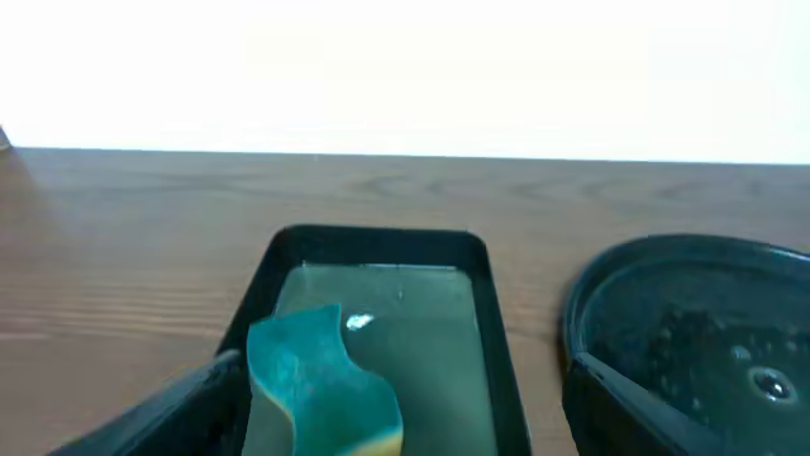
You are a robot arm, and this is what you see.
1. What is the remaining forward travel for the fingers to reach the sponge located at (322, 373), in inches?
4.9 in
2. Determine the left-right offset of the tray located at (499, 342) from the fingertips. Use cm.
6.6 cm to the right
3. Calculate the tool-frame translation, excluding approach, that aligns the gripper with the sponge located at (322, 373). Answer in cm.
5.4 cm to the left; 12.6 cm down
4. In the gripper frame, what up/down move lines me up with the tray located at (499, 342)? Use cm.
12.7 cm down
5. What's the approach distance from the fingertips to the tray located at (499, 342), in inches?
6.1 in
